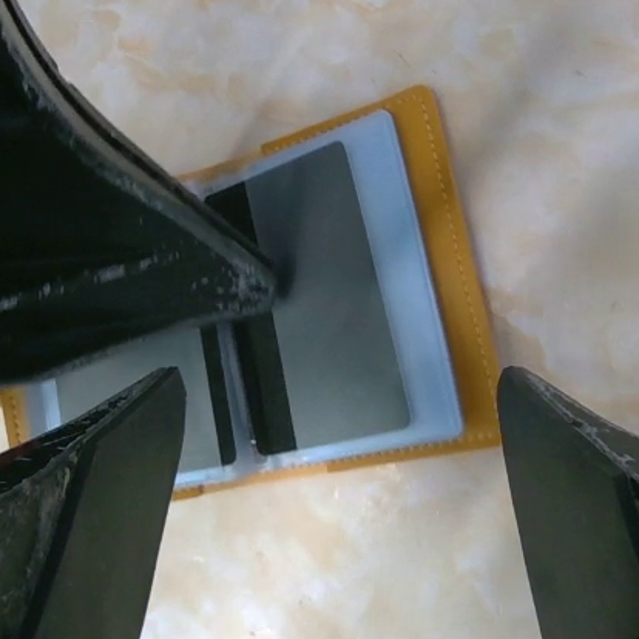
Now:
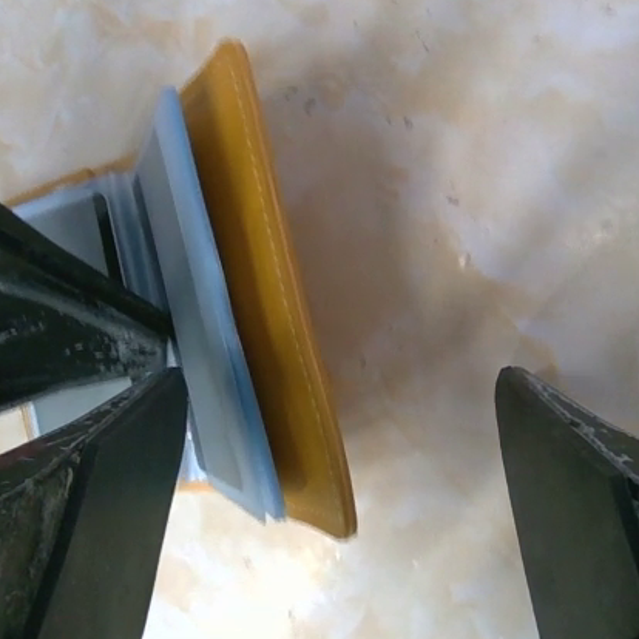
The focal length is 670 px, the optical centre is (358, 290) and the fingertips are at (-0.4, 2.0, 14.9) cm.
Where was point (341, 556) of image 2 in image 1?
[352, 539]
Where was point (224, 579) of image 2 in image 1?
[236, 575]
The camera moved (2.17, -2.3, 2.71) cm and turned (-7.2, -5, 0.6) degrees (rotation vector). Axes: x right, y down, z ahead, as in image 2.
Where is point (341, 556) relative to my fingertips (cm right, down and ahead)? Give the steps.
Match in image 1: (352, 539)
Lens distortion: small
Corrected for the turn = (352, 539) rotated by (7.2, 5, -0.6) degrees = (412, 447)
Shift in y = 447 - 556 = -109 px
Pixels from centre = 447 - 290 = 157 px
Depth = (focal length · move down - pixels from centre · move ahead) / shift = (670 · (-2.3) - 157 · 2.71) / (-109) = (-1541 - 425.47) / (-109) = -1966.47 / (-109) = 18.0 cm
Right of the camera = (x - centre x) · depth / focal length = (341 - 358) · 18.0 / 670 = -0.5 cm
Down from the camera = (y - centre y) · depth / focal length = (556 - 290) · 18.0 / 670 = 7.1 cm
Offset = (right, down, depth) - fingertips = (-0.5, 7.1, 18.0) - (-0.4, 2.0, 14.9) = (-0.1, 5.1, 3.1) cm
Between the fingers? no
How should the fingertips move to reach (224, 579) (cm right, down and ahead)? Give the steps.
Match in image 1: (236, 575)
Lens distortion: small
Corrected for the turn = (236, 575) rotated by (7.2, 5, -0.6) degrees = (302, 478)
Shift in y = 478 - 579 = -101 px
Pixels from centre = 478 - 290 = 188 px
Depth = (focal length · move down - pixels from centre · move ahead) / shift = (670 · (-2.3) - 188 · 2.71) / (-101) = (-1541 - 509.48) / (-101) = -2050.48 / (-101) = 20.3 cm
Right of the camera = (x - centre x) · depth / focal length = (224 - 358) · 20.3 / 670 = -4.1 cm
Down from the camera = (y - centre y) · depth / focal length = (579 - 290) · 20.3 / 670 = 8.8 cm
Offset = (right, down, depth) - fingertips = (-4.1, 8.8, 20.3) - (-0.4, 2.0, 14.9) = (-3.7, 6.8, 5.4) cm
Between the fingers? no
